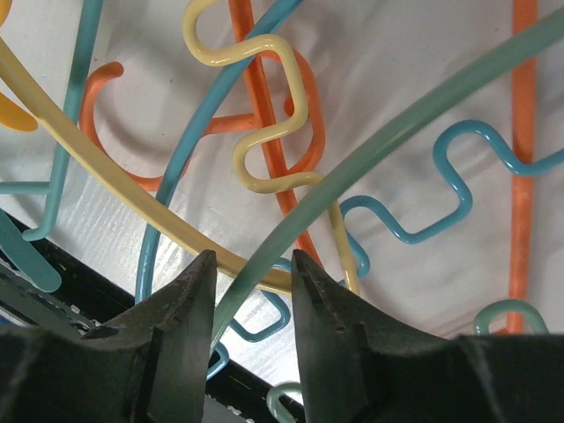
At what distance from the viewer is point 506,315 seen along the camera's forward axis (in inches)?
7.39

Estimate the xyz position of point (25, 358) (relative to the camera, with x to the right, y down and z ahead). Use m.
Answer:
(-0.022, 0.013, 0.031)

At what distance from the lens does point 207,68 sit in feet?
0.529

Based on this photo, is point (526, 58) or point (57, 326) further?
point (57, 326)

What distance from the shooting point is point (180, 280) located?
0.348 feet

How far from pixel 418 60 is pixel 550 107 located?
0.167 feet

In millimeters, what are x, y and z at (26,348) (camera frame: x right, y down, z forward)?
(-22, 12, 31)

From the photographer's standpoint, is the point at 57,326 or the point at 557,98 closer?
the point at 557,98

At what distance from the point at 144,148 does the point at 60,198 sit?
53 mm

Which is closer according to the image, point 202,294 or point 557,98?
point 202,294

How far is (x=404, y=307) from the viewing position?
0.665ft

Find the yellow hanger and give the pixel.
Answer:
(272, 131)

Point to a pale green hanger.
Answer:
(410, 115)

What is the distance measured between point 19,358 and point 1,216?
227 mm

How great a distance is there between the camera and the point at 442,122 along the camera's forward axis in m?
0.156

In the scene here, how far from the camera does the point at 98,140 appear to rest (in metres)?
0.182

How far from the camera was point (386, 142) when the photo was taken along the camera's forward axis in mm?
114

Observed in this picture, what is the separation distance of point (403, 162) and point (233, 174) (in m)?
0.077

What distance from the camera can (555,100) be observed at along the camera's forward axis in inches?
5.66
